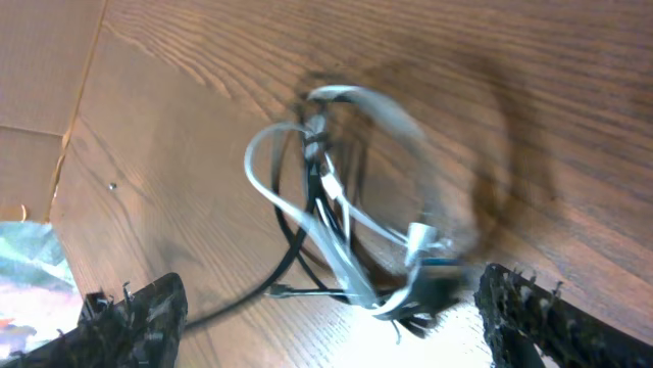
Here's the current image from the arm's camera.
the spot at 404,205 z distance from camera (inches): 9
the spot at 155,195 z distance from camera (inches): 18
depth reading for the spot at 512,127 (inches): 8
spatial distance the spot at 545,45 to the spot at 580,115 (inches): 2
depth at the spot at 545,45 (inches): 8
